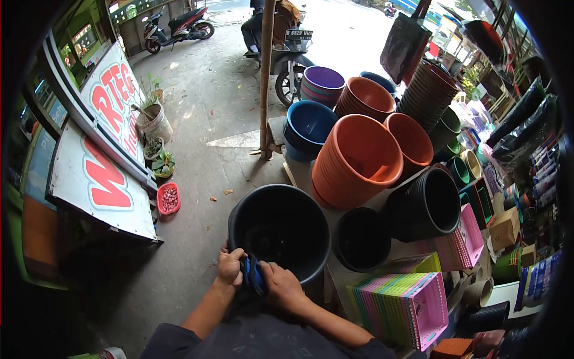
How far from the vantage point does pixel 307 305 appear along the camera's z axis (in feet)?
1.15

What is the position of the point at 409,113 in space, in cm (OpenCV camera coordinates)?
(69.1, -39.0, 83.1)

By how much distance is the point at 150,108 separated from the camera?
140.9 cm

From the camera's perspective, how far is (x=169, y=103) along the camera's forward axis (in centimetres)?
181.0

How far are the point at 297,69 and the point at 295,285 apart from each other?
1765mm

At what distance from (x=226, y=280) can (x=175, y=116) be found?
2074mm

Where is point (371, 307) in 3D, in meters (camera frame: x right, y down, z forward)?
(0.368, 0.558, 0.613)

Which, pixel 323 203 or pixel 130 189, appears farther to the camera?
pixel 130 189

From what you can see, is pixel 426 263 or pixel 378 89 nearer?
pixel 426 263

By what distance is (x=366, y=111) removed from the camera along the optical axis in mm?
815

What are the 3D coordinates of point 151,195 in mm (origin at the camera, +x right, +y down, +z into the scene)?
(-1205, 119, 1292)

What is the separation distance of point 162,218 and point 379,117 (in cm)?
172.8

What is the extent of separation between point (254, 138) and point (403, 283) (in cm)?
163.8

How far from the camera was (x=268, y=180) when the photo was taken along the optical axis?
1570mm

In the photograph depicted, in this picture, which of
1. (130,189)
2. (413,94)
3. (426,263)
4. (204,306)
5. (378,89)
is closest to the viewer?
(204,306)

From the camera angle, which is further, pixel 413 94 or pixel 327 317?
pixel 413 94

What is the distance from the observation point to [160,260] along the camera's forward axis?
1.15 metres

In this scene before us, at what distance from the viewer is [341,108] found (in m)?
0.93

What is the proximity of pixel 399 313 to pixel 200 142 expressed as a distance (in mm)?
1925

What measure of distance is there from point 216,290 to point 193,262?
108.6cm

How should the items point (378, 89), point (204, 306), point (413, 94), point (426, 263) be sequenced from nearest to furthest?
1. point (204, 306)
2. point (426, 263)
3. point (413, 94)
4. point (378, 89)

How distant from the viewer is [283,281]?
1.277ft

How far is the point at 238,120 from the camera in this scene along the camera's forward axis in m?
1.81
